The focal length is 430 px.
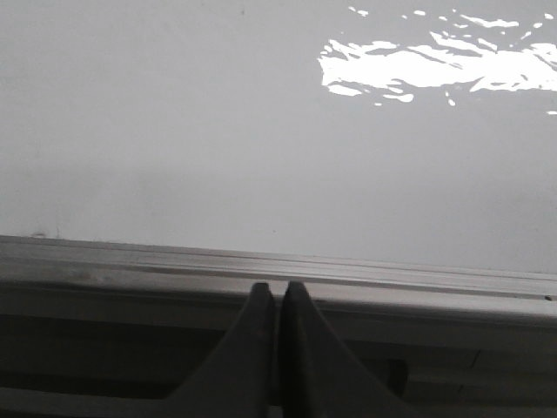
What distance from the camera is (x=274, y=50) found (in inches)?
7.88

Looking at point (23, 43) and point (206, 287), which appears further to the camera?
point (23, 43)

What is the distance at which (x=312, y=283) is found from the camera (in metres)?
0.182

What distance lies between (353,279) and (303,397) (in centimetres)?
12.0

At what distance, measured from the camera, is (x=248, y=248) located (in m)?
0.187

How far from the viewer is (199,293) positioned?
0.180 metres

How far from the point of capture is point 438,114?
193mm

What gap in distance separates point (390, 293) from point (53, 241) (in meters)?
0.146

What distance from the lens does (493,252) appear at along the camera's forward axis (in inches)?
7.23

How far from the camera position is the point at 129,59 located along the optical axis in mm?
201

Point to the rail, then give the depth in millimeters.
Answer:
[260,266], 185 millimeters

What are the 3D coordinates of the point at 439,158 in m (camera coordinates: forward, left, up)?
(0.190, -0.071, 0.015)

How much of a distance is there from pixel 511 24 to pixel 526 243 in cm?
10.0

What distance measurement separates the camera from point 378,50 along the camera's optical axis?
7.83 inches

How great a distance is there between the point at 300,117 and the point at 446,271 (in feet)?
0.302

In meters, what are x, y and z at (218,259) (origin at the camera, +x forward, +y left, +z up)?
(0.186, 0.026, -0.029)
